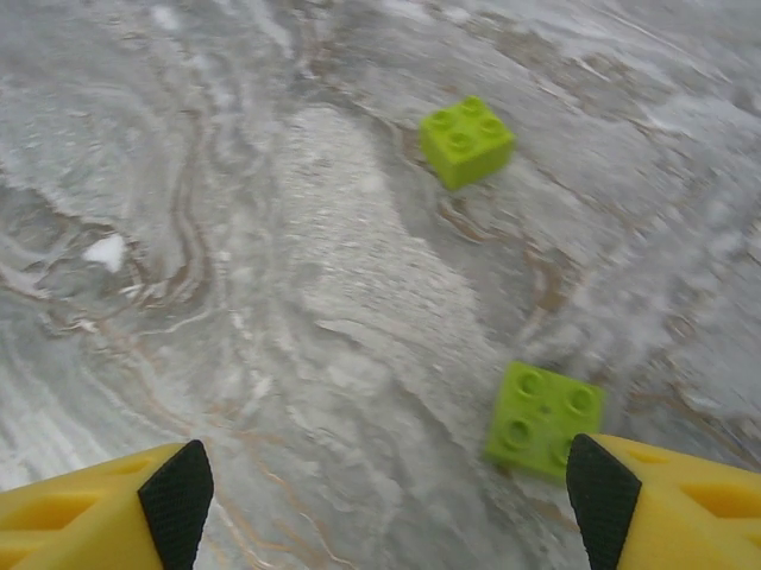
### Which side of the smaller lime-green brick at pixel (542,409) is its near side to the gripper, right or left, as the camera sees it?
left

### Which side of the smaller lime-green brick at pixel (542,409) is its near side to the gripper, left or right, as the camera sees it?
left

